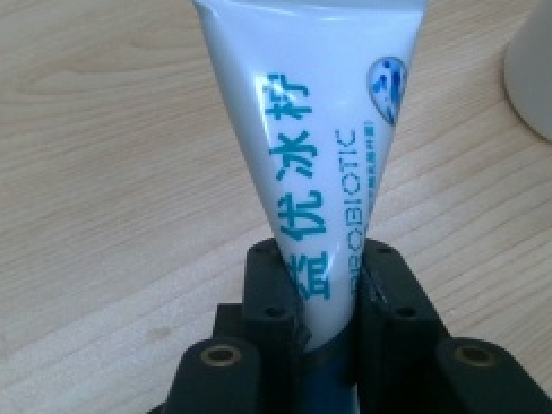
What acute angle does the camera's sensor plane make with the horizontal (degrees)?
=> 19
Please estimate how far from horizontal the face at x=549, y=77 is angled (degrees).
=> 88
